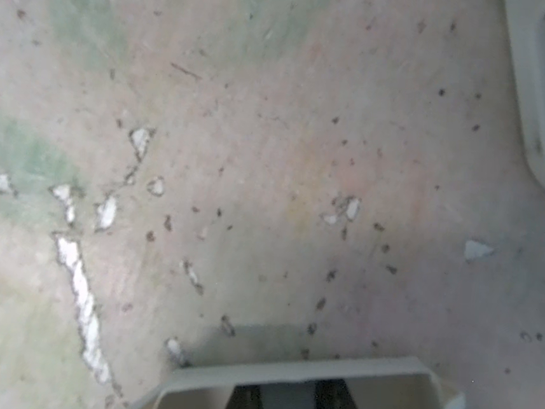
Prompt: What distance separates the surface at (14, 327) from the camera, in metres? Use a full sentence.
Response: The surface at (14, 327) has a depth from the camera of 0.099 metres.

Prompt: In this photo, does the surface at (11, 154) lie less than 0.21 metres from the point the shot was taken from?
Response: Yes.

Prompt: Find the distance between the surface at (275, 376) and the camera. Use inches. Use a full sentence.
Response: From the viewpoint of this photo, the surface at (275, 376) is 3.7 inches away.

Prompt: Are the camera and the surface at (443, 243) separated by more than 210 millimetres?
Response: No.

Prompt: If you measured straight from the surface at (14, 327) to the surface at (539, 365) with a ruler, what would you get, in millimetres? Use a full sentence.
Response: From the surface at (14, 327) to the surface at (539, 365) it is 119 millimetres.

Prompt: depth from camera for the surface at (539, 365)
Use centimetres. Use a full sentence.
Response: Measured from the camera, the surface at (539, 365) is 10.3 centimetres away.

